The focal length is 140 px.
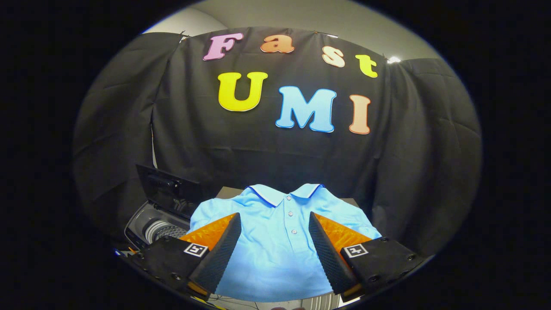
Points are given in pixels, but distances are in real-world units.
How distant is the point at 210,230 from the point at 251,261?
11.1 cm

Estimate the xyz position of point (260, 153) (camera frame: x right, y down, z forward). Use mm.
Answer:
(-124, -50, 898)

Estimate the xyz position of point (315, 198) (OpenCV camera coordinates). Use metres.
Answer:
(0.078, 0.094, 0.289)

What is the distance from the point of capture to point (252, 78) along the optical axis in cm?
73.3

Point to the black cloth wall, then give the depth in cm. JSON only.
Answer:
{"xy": [275, 150], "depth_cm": 88.7}

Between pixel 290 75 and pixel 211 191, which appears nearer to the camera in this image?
pixel 290 75

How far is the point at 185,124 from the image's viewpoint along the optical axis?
762 millimetres

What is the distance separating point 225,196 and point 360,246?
324mm

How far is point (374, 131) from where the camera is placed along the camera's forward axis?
0.795 meters

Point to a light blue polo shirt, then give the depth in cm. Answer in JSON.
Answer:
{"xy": [275, 241], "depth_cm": 19.8}

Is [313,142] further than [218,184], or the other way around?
[218,184]

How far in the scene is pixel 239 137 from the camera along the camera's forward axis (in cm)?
86.5

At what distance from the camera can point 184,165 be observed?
2.778ft

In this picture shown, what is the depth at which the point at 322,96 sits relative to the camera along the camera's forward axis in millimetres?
741

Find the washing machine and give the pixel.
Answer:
(150, 227)

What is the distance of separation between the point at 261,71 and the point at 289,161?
2.281 feet

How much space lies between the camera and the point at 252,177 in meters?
0.955

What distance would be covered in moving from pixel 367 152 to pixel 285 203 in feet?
2.732

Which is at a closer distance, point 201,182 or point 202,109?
point 202,109

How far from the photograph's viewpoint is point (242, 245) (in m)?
0.178
